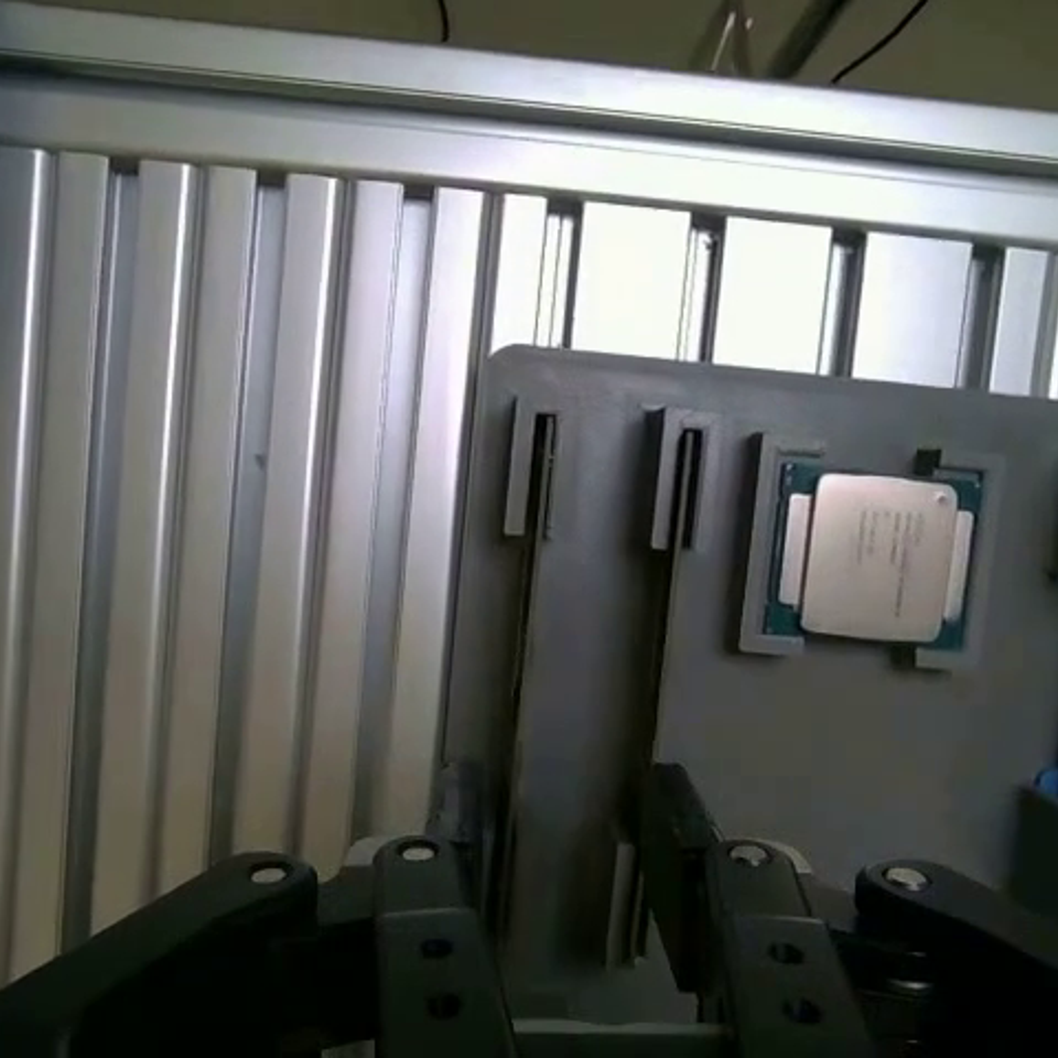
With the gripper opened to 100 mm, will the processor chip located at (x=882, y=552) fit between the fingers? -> Yes.
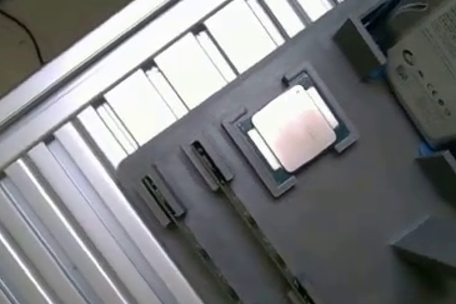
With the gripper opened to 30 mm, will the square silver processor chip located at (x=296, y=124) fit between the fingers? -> No.
